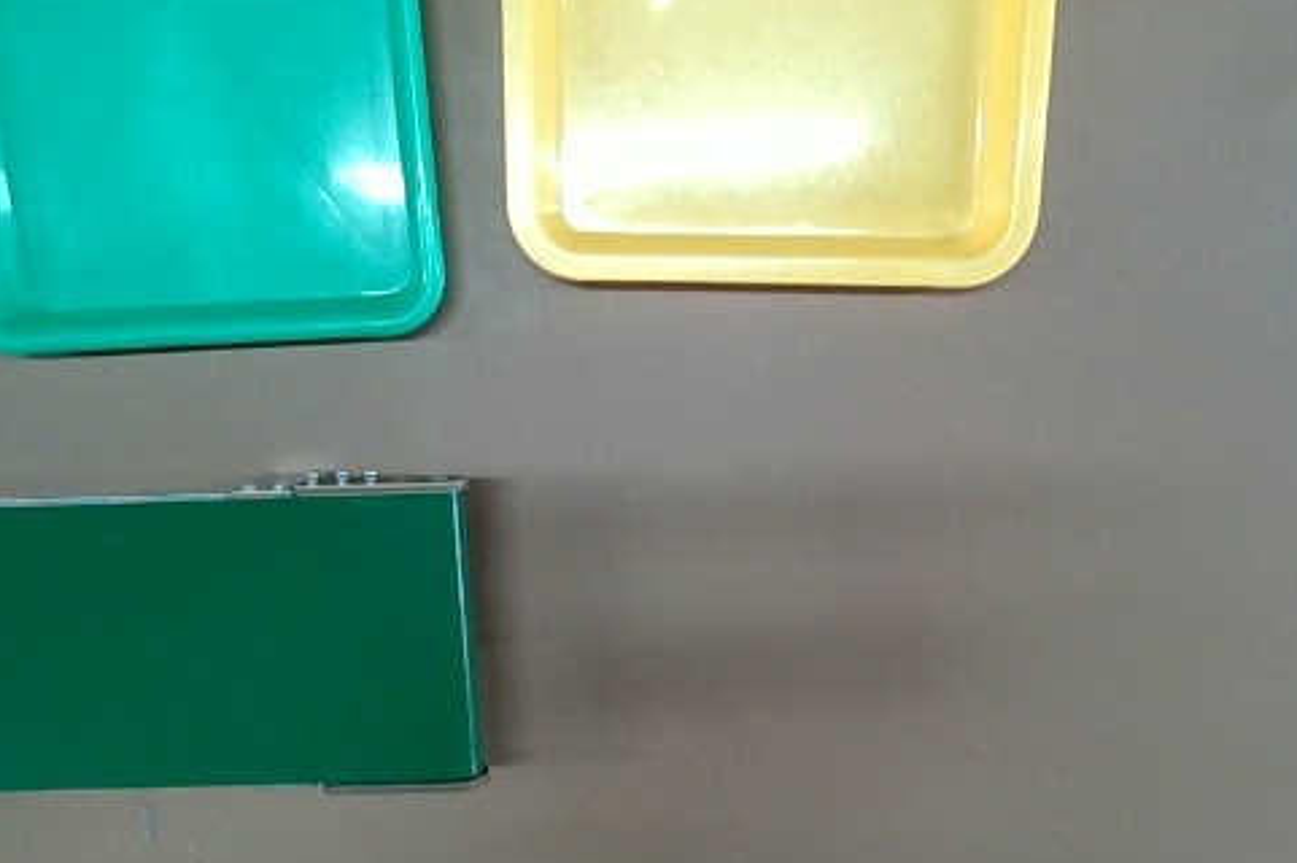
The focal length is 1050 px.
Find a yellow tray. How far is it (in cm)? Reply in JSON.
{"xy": [777, 82], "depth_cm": 52.6}
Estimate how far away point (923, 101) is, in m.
0.529
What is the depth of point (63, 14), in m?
0.517
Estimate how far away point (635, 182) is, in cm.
53.6
